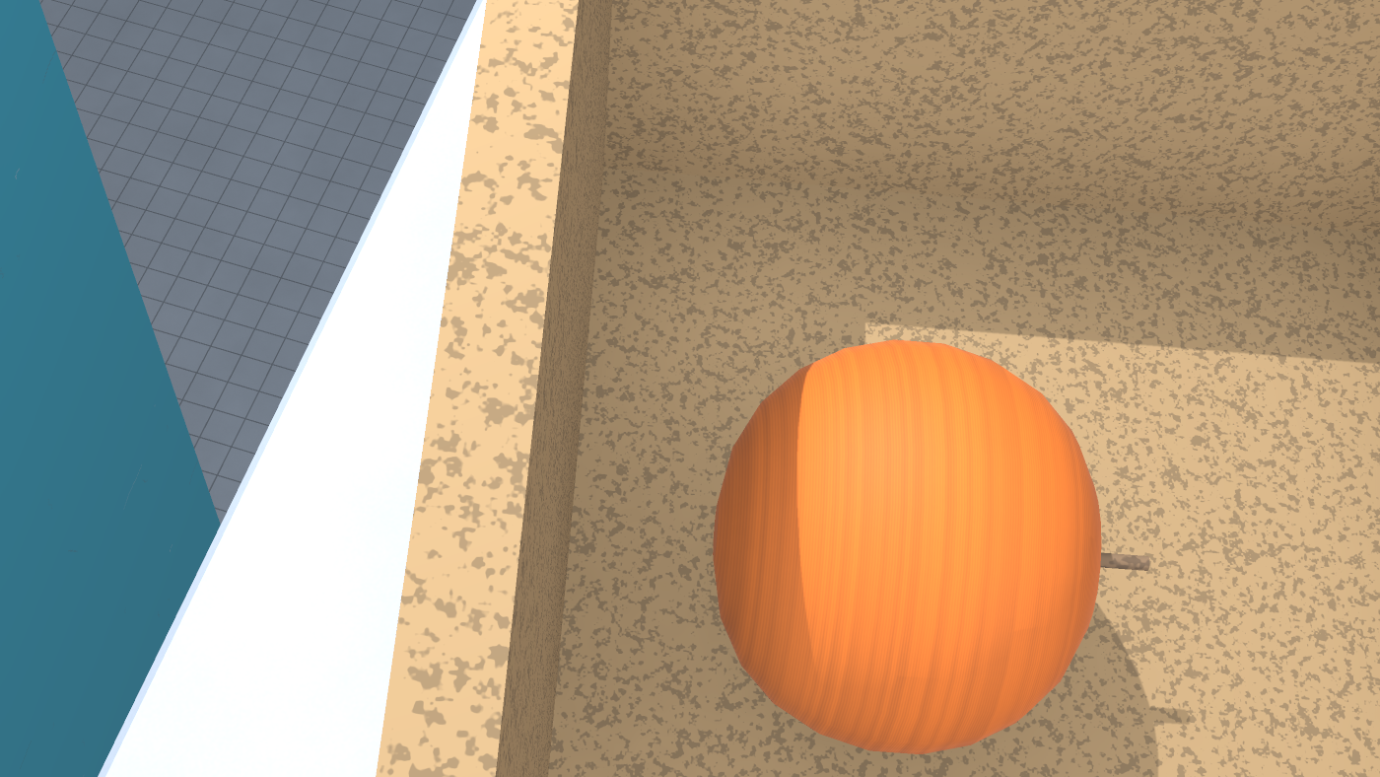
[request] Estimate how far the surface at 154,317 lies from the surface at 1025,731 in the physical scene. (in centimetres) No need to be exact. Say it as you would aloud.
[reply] one hundred seven centimetres
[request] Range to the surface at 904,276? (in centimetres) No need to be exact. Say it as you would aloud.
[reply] thirty-seven centimetres
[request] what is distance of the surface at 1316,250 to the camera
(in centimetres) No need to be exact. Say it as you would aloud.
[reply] thirty-eight centimetres
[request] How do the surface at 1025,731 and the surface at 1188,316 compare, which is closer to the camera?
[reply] the surface at 1025,731
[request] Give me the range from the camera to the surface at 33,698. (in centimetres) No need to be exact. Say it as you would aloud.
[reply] eighty-two centimetres
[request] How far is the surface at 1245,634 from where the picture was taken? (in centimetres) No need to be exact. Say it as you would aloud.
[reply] thirty-three centimetres
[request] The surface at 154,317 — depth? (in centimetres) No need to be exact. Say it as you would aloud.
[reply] one hundred twenty-nine centimetres
